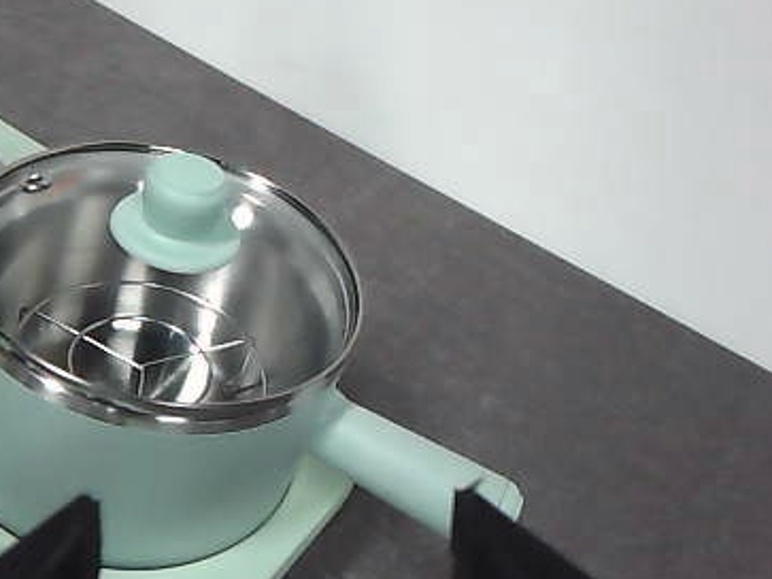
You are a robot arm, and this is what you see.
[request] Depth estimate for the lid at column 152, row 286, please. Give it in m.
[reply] Looks like 0.426m.
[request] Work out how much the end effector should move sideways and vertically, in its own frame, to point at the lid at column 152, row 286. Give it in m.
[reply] The gripper should go 0.055m left and 0.079m down.
